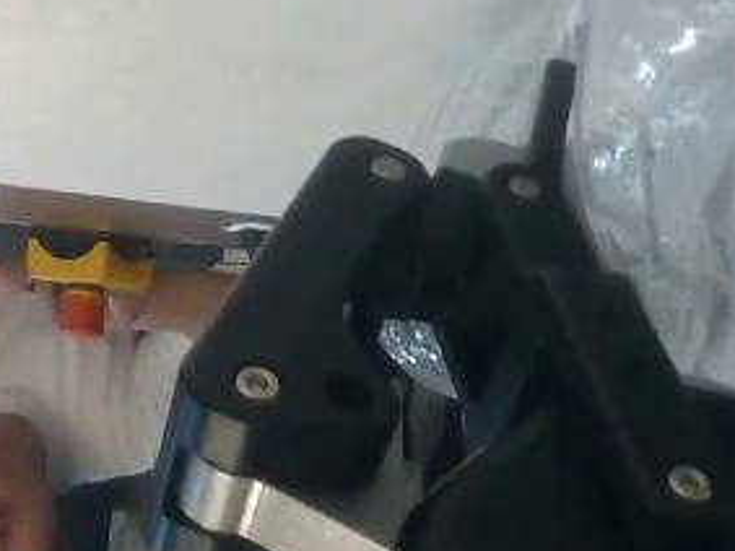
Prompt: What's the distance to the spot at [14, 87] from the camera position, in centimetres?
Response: 44.6

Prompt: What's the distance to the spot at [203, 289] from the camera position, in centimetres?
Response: 184.0

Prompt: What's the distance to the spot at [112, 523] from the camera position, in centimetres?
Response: 343.7

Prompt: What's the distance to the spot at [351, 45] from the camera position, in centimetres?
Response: 35.5

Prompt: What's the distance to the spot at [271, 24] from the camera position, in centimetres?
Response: 34.3

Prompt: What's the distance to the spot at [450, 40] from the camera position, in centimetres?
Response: 34.0

